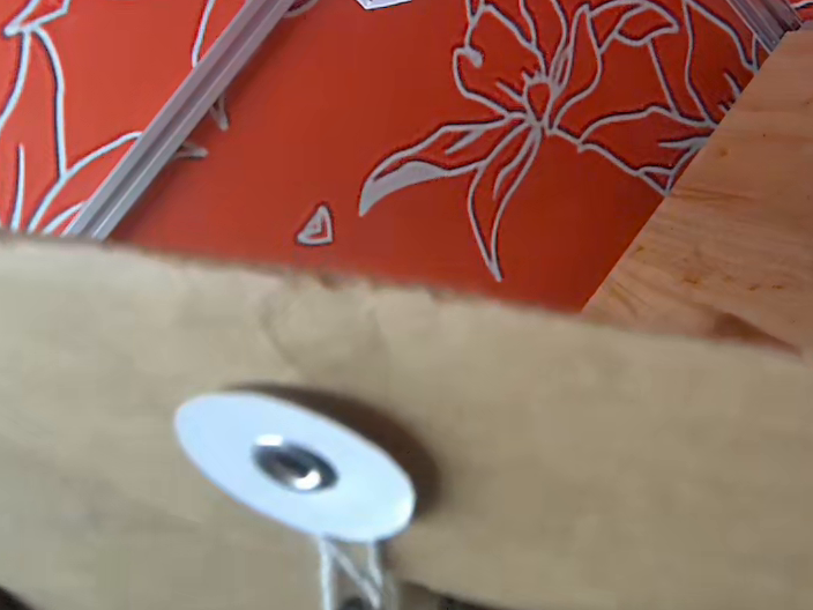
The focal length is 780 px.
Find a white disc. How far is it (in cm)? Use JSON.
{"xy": [281, 456], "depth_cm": 7.7}
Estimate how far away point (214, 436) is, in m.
0.078
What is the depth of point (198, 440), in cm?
8.0
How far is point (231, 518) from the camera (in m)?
0.098
